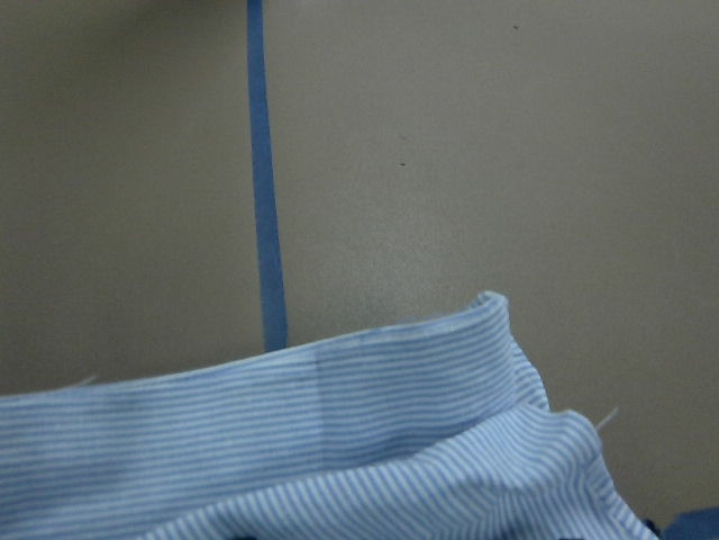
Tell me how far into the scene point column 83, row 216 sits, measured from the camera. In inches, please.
9.1 in

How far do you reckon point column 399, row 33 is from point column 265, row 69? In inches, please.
3.9 in

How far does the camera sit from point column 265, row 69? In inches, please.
12.2 in

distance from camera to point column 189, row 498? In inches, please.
6.4 in

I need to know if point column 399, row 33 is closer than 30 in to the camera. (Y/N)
Y

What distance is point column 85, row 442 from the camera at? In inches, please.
6.5 in

